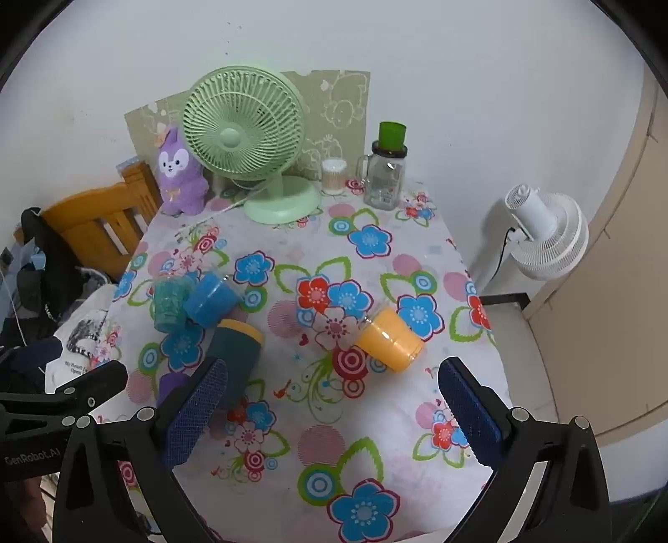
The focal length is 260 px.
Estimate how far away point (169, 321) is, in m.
0.320
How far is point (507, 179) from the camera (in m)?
0.611
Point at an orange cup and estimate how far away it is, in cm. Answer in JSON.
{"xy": [388, 342], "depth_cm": 29.6}
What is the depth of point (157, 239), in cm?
49.3
